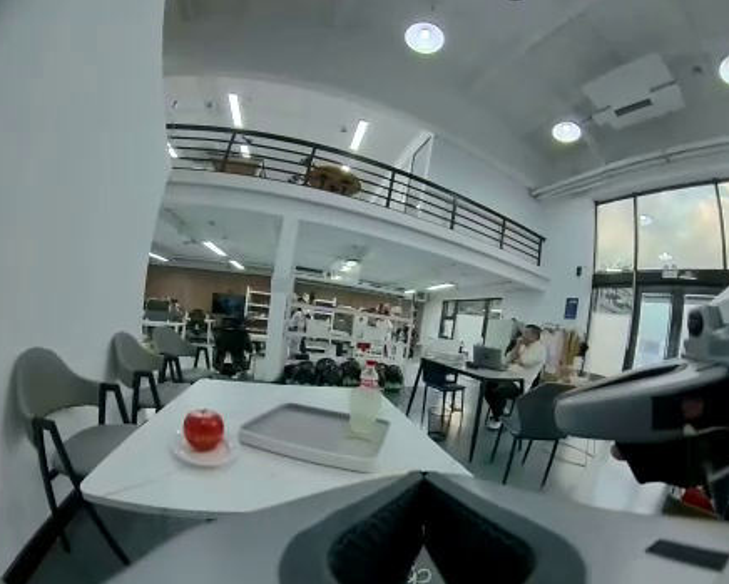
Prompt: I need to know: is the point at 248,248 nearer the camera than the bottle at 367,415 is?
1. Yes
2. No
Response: 2

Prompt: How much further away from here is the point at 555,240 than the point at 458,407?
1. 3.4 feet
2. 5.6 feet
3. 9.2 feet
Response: 2

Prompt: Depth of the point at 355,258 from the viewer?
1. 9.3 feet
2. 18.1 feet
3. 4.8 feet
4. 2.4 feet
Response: 2

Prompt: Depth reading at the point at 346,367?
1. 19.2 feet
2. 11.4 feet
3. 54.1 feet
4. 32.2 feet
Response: 2

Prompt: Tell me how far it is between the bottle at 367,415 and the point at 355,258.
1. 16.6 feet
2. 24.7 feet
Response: 1

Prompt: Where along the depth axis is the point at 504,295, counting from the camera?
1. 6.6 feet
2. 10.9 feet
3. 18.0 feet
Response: 3

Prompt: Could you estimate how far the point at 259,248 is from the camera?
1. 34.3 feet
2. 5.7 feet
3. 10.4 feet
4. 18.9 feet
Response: 4

